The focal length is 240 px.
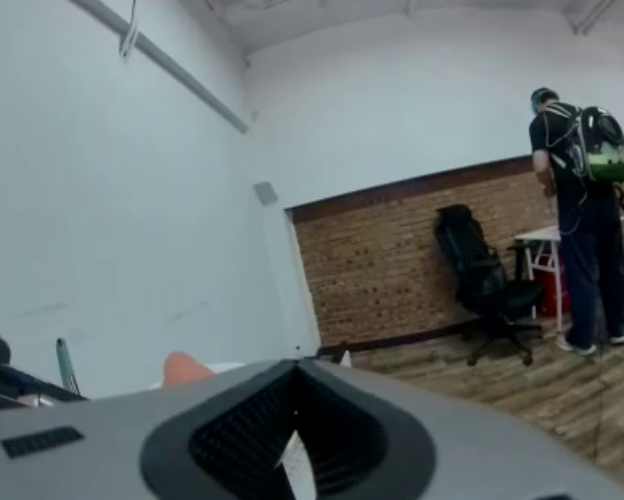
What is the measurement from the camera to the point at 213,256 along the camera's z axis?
1.187 meters

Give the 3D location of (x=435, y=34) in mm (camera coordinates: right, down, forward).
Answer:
(1212, -2037, 1707)

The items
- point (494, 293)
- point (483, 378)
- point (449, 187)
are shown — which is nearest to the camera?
point (483, 378)

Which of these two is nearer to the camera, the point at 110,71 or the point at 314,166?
the point at 110,71

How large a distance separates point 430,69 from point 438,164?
90.6cm

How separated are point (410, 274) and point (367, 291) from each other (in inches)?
16.08

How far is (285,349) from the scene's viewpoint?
1.861m

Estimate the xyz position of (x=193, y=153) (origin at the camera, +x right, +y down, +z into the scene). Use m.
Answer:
(-0.630, -0.515, 1.151)

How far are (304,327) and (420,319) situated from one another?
1023mm

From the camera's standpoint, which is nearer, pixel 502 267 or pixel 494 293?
pixel 494 293

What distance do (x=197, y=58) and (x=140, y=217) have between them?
3.747ft

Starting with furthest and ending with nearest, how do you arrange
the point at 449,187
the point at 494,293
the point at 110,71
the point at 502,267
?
the point at 449,187 > the point at 502,267 > the point at 494,293 > the point at 110,71

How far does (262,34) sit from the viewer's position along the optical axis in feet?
5.998

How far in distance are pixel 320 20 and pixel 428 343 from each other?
3153mm

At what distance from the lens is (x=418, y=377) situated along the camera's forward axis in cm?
153.7

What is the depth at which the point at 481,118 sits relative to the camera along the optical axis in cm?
170.9

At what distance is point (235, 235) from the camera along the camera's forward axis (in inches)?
57.80

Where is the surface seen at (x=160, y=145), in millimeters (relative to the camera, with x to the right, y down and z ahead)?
(-671, -461, 903)

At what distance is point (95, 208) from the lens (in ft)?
1.904

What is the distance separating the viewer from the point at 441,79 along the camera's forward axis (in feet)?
5.700

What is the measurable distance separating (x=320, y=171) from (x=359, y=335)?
1496mm

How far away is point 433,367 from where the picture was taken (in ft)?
5.234

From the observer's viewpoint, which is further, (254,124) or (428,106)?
(254,124)
